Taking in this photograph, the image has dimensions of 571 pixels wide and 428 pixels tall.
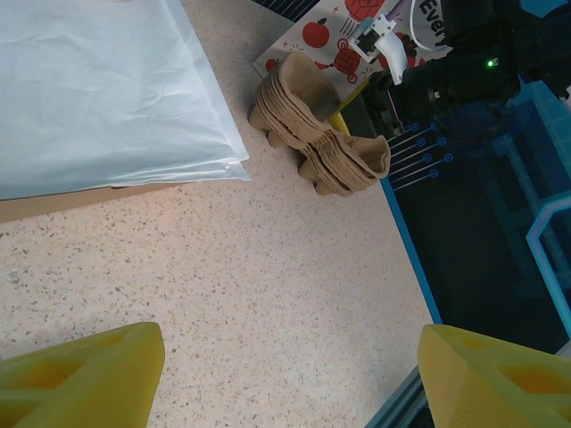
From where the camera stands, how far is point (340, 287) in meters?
0.52

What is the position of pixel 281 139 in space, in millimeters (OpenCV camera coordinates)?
(-5, -103, 483)

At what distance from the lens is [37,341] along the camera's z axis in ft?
0.80

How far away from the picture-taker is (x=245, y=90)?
51.8cm

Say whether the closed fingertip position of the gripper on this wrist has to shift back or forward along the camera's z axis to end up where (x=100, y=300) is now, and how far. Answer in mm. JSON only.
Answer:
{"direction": "forward", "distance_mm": 188}

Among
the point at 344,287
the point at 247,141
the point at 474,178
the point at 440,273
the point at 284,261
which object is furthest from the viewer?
the point at 440,273

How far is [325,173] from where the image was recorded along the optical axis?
495 millimetres

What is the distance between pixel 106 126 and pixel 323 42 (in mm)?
332

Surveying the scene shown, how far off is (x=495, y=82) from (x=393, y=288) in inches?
15.29

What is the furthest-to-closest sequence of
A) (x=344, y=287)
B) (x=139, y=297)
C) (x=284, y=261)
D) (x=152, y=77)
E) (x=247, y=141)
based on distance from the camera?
1. (x=344, y=287)
2. (x=247, y=141)
3. (x=284, y=261)
4. (x=152, y=77)
5. (x=139, y=297)

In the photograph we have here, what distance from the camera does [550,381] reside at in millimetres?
66

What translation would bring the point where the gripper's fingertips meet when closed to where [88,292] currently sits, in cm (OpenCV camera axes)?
(-16.0, 3.0, 18.4)

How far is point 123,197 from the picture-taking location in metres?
0.33

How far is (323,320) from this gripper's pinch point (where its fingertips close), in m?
0.39

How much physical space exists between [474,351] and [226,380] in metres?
0.31

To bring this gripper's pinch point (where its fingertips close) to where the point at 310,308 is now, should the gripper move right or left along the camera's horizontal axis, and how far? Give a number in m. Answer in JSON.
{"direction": "right", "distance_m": 0.032}

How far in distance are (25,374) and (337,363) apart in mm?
439

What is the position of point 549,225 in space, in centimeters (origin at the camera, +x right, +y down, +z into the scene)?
(47.1, 2.1, 61.4)

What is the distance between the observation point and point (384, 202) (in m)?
0.73

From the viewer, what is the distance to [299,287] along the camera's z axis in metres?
0.45

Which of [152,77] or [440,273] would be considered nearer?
[152,77]

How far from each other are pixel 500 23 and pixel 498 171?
389mm

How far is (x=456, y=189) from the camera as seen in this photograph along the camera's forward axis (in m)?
0.71

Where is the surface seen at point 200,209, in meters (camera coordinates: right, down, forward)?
(-0.094, -0.004, 0.384)

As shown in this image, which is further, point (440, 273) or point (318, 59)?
point (440, 273)

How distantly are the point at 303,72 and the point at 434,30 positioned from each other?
17.3 cm

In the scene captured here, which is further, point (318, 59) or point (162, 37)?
point (318, 59)
